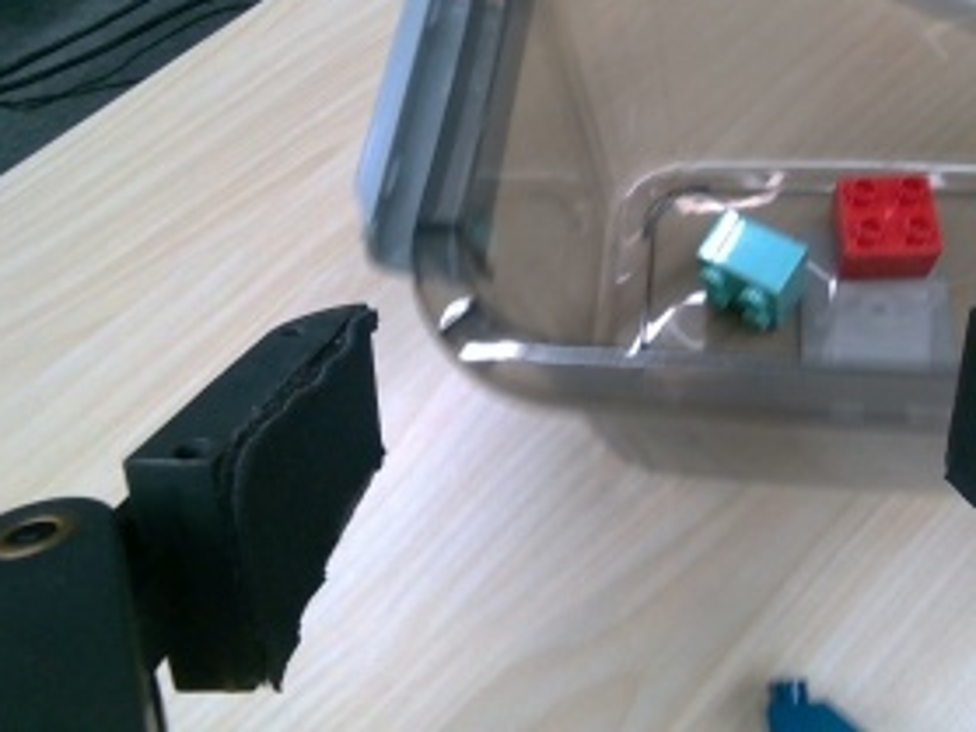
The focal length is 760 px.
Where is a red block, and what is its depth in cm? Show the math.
Location: (890, 239)
Edges: (882, 176), (891, 274)
Size in the image = √((891 - 882)² + (274 - 176)²) = 98 px
Physical size ≈ 3.5 cm
Depth = focal length · physical size / size in the image = 760 · 3.5 / 98 = 27.1 cm
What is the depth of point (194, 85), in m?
0.373
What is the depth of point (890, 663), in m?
0.224
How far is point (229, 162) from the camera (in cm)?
34.7
